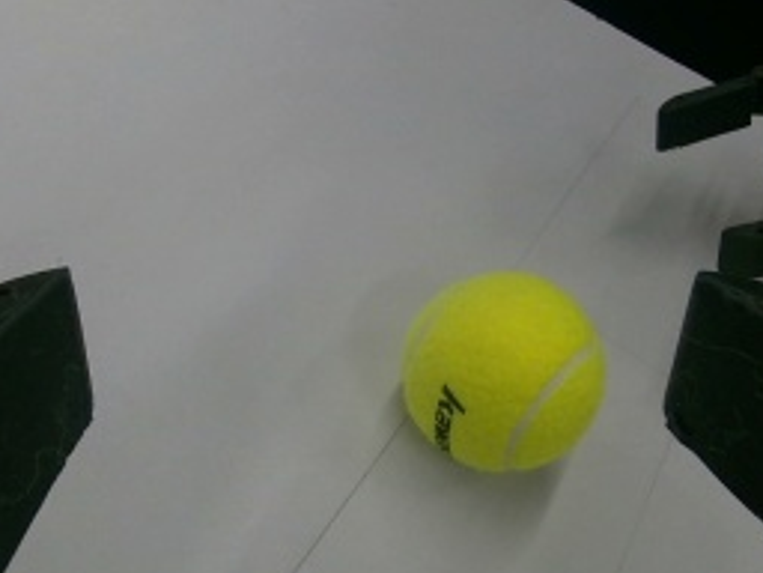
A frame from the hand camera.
please estimate depth for the tennis ball
Report lengths in millimetres. Reply in plain English.
The camera is separated from the tennis ball by 191 mm.
width check, the tennis ball vs 43 mm: is it wider
yes
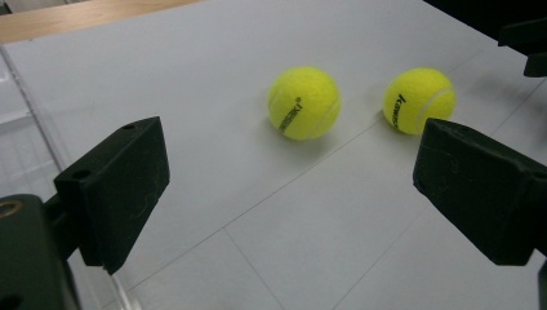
please estimate depth for the tennis ball at (x=305, y=105)
Report lengths in millimetres. Reply in plain English.
The camera is separated from the tennis ball at (x=305, y=105) by 226 mm.
